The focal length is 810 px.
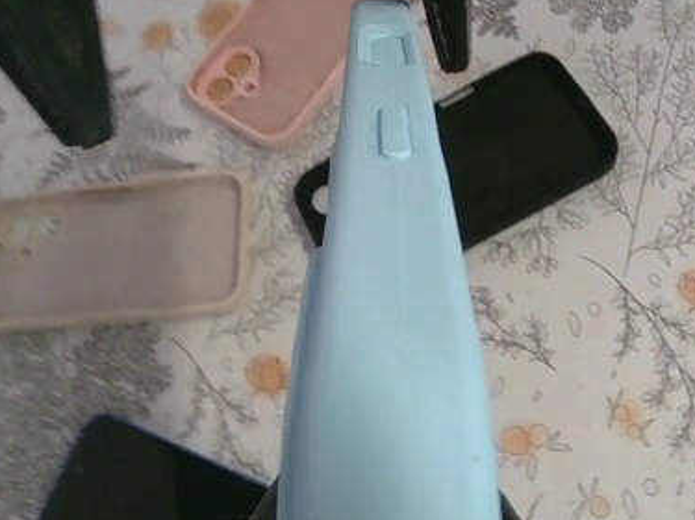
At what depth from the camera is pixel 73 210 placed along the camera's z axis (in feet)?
1.450

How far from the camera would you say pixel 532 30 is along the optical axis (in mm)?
420

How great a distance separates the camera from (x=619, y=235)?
373 mm

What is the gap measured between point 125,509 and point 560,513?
7.54 inches

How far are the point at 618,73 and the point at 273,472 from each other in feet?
0.851

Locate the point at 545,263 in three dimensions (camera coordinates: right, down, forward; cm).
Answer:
(9.3, 0.1, 37.5)

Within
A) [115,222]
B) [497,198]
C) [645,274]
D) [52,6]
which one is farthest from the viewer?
[115,222]

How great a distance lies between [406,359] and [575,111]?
358 mm

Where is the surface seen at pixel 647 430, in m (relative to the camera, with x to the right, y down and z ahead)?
(0.128, 0.072, 0.341)

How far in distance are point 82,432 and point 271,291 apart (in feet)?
0.361

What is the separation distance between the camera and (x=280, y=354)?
38.8 cm

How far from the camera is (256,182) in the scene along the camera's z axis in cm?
42.4

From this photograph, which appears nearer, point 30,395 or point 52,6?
point 52,6

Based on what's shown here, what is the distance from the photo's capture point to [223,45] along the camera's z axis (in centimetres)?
45.7

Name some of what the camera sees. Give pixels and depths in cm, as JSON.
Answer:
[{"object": "beige case", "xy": [115, 252], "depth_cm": 42.6}, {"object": "pink case", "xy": [293, 23], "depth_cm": 45.1}, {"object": "black case", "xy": [471, 152], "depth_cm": 39.8}]

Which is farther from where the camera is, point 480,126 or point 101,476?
point 480,126

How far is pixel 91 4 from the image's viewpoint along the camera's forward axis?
0.193 metres

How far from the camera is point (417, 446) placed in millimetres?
57
